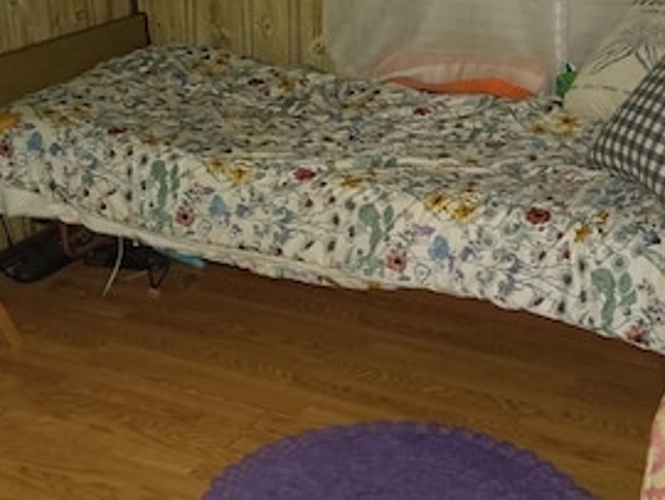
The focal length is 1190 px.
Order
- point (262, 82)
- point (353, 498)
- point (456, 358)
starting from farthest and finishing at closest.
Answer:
point (262, 82) > point (456, 358) > point (353, 498)

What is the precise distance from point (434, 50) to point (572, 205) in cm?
126

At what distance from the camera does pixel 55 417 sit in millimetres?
3226

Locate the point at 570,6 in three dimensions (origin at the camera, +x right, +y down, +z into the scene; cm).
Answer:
(78, -80, 391)

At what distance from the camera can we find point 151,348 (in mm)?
3582

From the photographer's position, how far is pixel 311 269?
11.0ft

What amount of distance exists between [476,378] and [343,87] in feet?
4.09

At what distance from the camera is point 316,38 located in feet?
14.5

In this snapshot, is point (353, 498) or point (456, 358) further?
point (456, 358)

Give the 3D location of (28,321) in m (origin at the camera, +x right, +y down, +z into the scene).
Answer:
(-0.96, 0.22, 3.78)

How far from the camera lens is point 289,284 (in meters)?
3.99

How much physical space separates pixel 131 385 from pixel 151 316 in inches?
17.6

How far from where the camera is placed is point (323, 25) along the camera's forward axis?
434cm

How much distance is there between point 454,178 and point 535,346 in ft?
1.97

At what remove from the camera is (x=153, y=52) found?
4445 mm

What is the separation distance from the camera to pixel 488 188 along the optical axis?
3222 mm

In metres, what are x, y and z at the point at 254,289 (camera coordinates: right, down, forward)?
(-0.26, 0.13, 3.97)

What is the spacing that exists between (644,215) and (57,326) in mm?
1831

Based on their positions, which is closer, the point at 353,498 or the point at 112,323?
the point at 353,498

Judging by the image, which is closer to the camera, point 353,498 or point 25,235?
point 353,498

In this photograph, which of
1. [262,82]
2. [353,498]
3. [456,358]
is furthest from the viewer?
[262,82]

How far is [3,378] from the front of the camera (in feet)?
11.3

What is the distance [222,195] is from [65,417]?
2.50 feet
